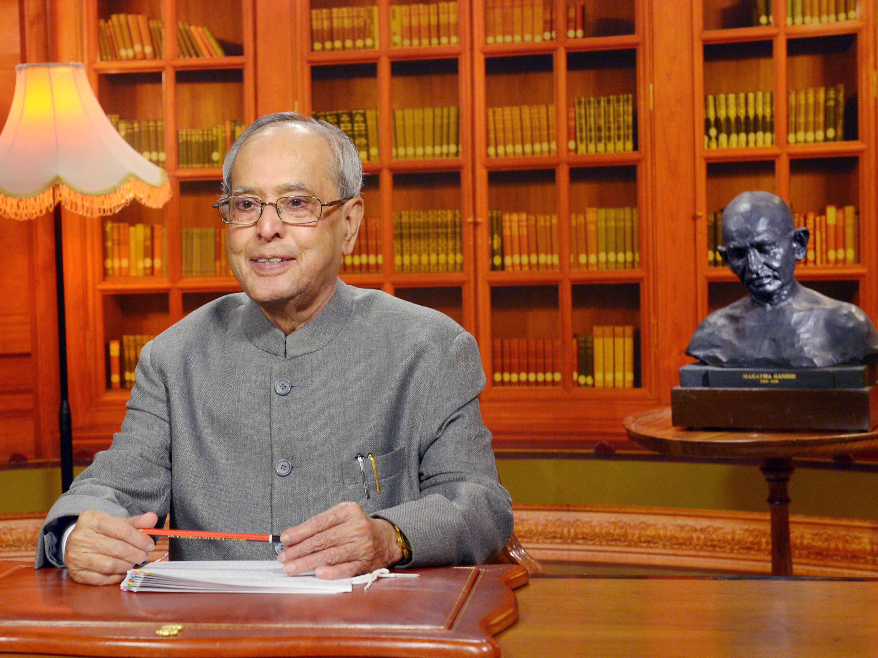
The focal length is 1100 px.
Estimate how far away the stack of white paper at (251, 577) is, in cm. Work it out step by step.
Opposite edges: (124, 579), (352, 579)
Actual size ≈ 29.0 cm
Size in the image = 352 − 124 = 228 px
Depth = focal length × actual size / size in the image = 1100 × 29.0 / 228 = 139.9 cm
